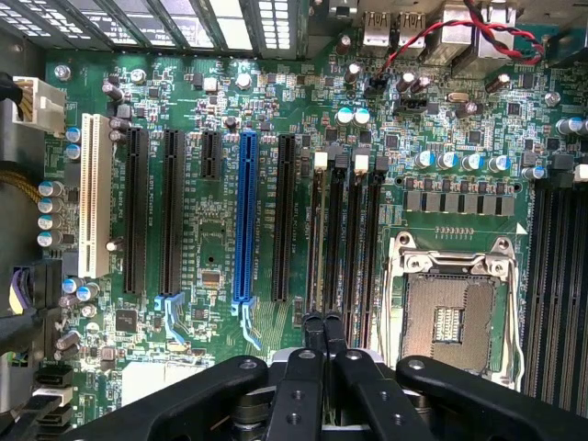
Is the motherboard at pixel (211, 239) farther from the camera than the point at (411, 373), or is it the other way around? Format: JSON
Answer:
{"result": "motherboard at pixel (211, 239)"}
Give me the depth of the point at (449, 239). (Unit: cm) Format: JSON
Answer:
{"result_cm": 20.1}
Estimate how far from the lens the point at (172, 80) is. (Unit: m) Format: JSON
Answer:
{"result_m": 0.198}
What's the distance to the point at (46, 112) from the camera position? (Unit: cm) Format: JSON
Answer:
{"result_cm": 18.2}
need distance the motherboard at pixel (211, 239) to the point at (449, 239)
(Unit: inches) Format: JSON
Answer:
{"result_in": 5.2}
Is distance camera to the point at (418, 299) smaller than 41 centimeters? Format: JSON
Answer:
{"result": true}
